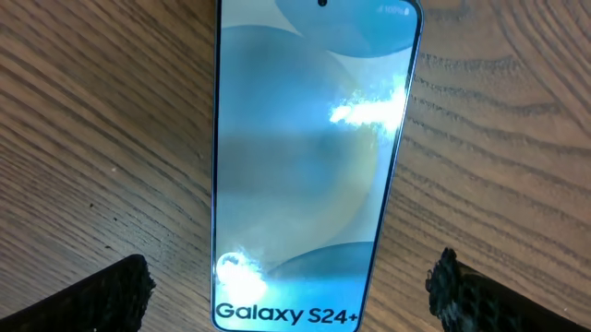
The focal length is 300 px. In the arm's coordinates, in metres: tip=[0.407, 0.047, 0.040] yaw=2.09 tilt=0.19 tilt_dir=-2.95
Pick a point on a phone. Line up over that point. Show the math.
Phone: pixel (309, 158)
Going straight down, the gripper lands at: (289, 221)
Offset right in the image ≈ 0.008 m
Offset up in the image ≈ 0.029 m
Image right, in the arm's axes = (cos(yaw), sin(yaw)) = (cos(2.09), sin(2.09)) = (-0.496, 0.868)
Image up, in the arm's axes = (-sin(yaw), cos(yaw)) = (-0.868, -0.496)
Move = offset right * image right + offset up * image up = 0.008 * (-0.496, 0.868) + 0.029 * (-0.868, -0.496) = (-0.029, -0.007) m
Goal = tip + move = (0.407, 0.047) + (-0.029, -0.007) = (0.378, 0.040) m
Distance to move = sqrt((-0.029)^2 + (-0.007)^2) = 0.030 m
Lined up before moving (within 0.02 m)? 0.030 >= 0.02, so no
